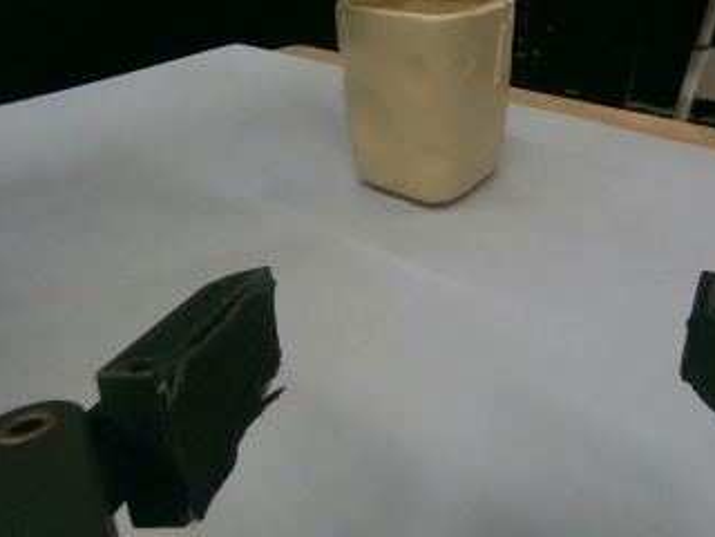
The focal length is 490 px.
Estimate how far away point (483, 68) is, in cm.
26.8
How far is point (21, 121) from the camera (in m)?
0.43
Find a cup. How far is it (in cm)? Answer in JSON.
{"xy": [425, 48], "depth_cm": 24.2}
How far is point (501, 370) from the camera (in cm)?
20.6
